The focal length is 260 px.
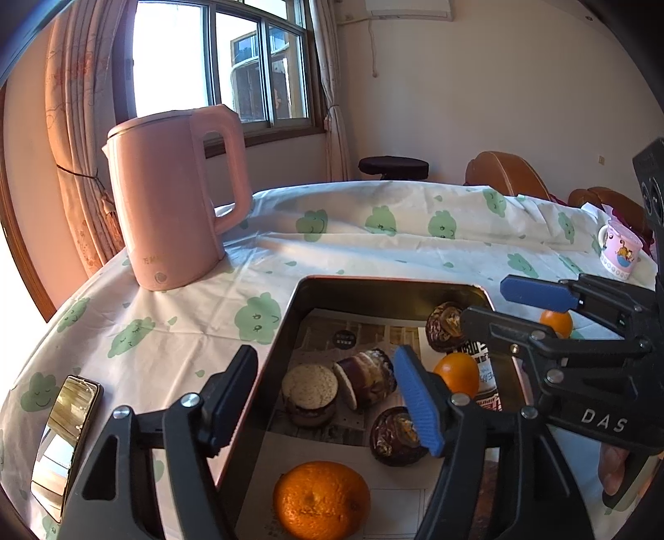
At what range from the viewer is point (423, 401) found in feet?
0.25

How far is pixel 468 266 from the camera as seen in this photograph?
27.5 centimetres

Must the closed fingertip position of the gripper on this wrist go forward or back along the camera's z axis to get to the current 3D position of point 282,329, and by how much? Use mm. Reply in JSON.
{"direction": "forward", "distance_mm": 24}

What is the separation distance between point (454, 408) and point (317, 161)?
2.21 meters

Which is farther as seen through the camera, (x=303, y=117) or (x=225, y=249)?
(x=303, y=117)

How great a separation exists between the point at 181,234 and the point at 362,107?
8.005 ft

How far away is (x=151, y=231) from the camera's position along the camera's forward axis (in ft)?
0.78

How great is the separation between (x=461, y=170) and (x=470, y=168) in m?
0.41

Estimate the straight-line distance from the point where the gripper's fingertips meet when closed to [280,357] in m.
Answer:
0.04

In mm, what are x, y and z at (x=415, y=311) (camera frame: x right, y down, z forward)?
(75, 23, 202)

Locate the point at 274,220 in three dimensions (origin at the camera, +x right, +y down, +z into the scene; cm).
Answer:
(-7.2, -9.1, 35.0)

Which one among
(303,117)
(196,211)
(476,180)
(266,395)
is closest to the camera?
(266,395)

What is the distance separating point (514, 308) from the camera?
20.5 cm

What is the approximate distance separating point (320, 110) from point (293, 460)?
7.793ft

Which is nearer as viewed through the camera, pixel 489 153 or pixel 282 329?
pixel 282 329

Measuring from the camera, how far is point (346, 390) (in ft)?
0.46

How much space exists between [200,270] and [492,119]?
2.56m

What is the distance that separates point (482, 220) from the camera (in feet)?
1.07

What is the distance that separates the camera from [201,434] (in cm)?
6.1

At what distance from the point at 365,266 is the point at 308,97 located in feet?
7.07

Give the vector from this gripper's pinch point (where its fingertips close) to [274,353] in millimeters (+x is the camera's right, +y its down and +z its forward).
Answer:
(-29, 6, 12)

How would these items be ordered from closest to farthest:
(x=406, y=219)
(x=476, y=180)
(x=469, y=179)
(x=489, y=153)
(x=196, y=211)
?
(x=196, y=211) → (x=406, y=219) → (x=489, y=153) → (x=476, y=180) → (x=469, y=179)

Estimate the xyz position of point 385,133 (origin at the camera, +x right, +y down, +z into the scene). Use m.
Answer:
(0.582, -1.436, 2.072)

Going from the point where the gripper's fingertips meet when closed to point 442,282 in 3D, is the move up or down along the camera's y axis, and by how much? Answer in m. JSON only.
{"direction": "up", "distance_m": 0.036}

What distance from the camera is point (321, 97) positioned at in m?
1.78

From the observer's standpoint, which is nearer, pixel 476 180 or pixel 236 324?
pixel 236 324

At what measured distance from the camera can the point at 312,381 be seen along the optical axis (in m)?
0.14
